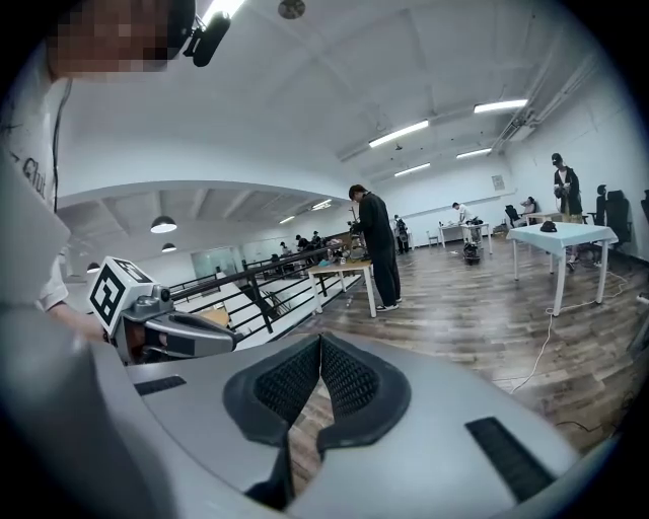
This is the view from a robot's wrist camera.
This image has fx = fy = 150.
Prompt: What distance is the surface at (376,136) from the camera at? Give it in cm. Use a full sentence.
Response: The distance from the camera to the surface at (376,136) is 330.8 centimetres.

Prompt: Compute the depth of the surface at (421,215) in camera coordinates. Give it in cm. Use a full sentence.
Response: The camera is separated from the surface at (421,215) by 577.0 centimetres.

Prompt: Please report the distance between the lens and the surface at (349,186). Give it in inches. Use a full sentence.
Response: Looking through the camera, the surface at (349,186) is about 174.8 inches away.

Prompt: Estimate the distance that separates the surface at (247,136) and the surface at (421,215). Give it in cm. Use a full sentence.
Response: The straight-line distance between the surface at (247,136) and the surface at (421,215) is 659.3 centimetres.

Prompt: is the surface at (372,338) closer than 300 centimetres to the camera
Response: Yep

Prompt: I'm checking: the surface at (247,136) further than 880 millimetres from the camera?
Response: Yep

